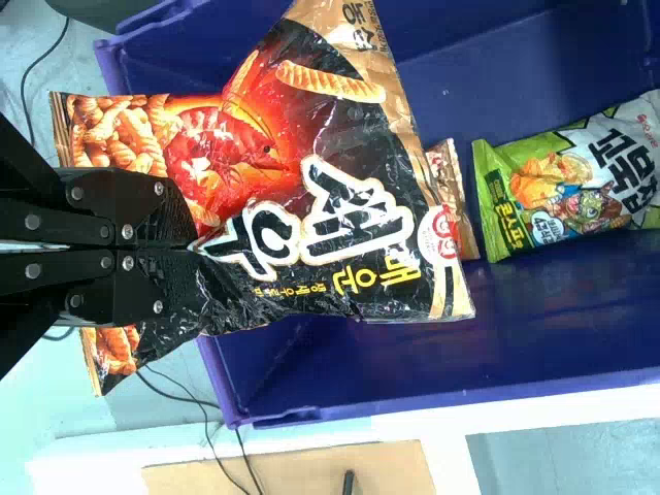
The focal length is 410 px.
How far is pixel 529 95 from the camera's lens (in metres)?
0.29

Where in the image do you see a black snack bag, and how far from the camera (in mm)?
[299,197], 121 mm

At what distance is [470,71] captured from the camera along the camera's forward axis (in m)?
0.30

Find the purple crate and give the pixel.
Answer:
[576,321]

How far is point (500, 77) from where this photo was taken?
0.969ft

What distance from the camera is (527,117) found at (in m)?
0.30

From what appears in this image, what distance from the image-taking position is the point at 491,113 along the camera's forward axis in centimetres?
30.1

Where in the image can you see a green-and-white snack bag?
[567,175]

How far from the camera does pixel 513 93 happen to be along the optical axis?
0.970ft
